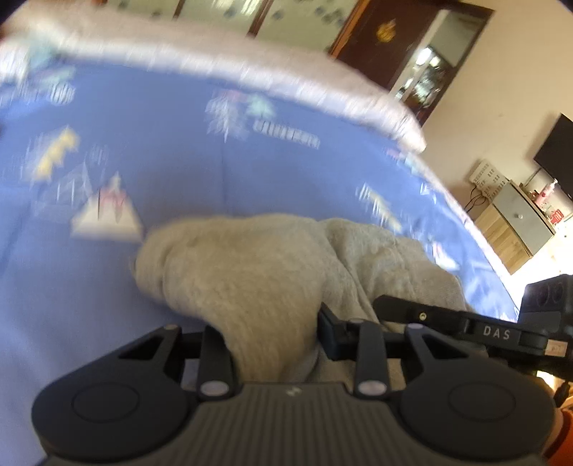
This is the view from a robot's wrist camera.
Question: the camera and the grey knit pants at [251, 272] more than 5 centimetres apart?
Answer: yes

Question: Can you tell how far the blue printed bedspread at [251, 172] is from the camera? Measure in centimeters.
Answer: It's about 38.3 centimetres away.

Question: Under 80 centimetres from the camera, point [176, 123]?
Answer: yes

Question: Camera-to-point [471, 205] range? Measure in centimeters.
Answer: Maybe 144.4 centimetres.

Question: What's the spatial distance between the grey knit pants at [251, 272] and the blue printed bedspread at [251, 172]? Measure in centimeters.
Answer: About 29.8 centimetres apart.

Question: Point [99, 214] or point [298, 207], which one's closer?
Answer: Point [99, 214] is closer.

Question: How much distance lies between point [359, 114] and point [109, 65], point to point? Measure in centimeters.
Answer: 82.3 centimetres or so.

Question: What's the depth of point [359, 114] in this frame? Measure in centimeters.
Answer: 82.9 centimetres, roughly.

